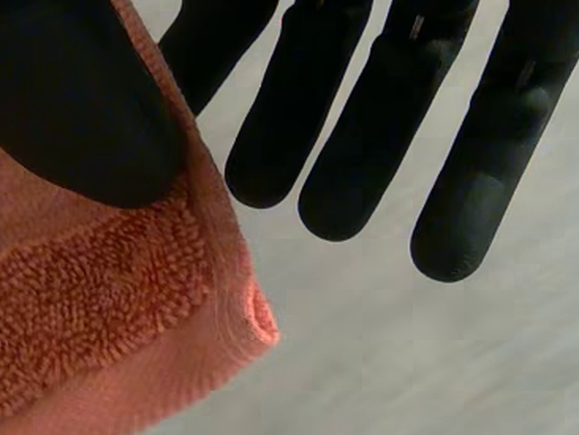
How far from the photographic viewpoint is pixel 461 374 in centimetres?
54.6

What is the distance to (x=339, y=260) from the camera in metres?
0.526

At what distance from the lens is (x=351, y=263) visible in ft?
1.732

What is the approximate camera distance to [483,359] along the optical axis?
550 millimetres

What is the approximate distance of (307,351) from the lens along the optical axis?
51.9 centimetres

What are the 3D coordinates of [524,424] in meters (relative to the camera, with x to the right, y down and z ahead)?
(0.210, 0.186, 0.557)

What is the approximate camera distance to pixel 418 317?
1.764 feet

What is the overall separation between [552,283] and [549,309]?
23 mm

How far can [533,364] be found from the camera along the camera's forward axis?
1.842 ft

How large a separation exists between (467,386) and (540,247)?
140mm

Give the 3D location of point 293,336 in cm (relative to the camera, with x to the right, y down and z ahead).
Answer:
(0.3, 9.9, 51.7)

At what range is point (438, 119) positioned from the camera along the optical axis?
0.551 metres

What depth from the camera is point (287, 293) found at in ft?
1.698

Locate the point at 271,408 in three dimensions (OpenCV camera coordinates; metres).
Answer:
(-0.015, 0.160, 0.511)
